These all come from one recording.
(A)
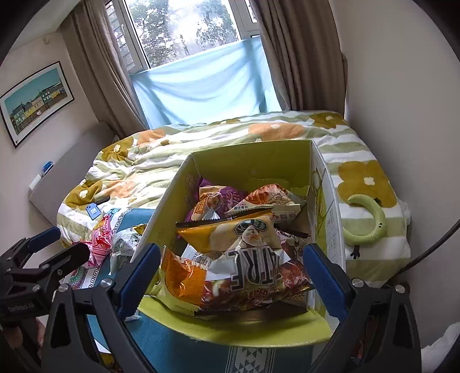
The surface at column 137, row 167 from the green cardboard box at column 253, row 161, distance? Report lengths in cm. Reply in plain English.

They're about 96.6 cm apart.

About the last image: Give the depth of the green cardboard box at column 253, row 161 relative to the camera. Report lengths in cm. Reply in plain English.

I'd estimate 32.8 cm.

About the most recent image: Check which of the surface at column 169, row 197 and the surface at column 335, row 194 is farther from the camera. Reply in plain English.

Probably the surface at column 169, row 197.

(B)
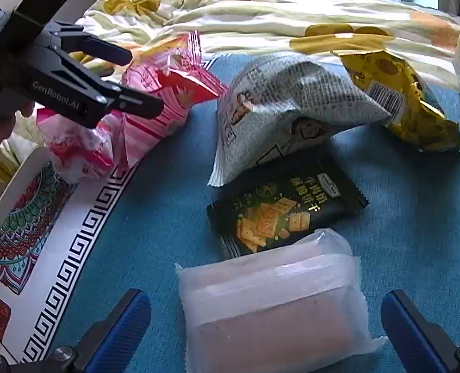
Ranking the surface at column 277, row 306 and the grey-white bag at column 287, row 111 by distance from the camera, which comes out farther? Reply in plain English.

The grey-white bag at column 287, row 111, I'd say.

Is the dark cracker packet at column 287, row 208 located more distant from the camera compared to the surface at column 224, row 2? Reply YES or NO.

NO

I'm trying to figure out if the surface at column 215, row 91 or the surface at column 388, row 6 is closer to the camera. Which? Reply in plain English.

The surface at column 215, row 91 is in front.

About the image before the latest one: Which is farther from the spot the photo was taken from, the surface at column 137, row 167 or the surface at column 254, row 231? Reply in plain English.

I'd go with the surface at column 137, row 167.

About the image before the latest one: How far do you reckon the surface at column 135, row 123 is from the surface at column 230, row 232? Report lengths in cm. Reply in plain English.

About 155.4 cm apart.

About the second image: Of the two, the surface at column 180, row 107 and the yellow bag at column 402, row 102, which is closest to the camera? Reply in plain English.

Should be the yellow bag at column 402, row 102.

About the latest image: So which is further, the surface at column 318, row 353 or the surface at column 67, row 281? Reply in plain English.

It would be the surface at column 67, row 281.

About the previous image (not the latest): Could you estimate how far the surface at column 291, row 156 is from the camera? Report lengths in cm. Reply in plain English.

I'd estimate 30.0 cm.

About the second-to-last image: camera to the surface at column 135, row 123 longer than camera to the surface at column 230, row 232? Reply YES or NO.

YES

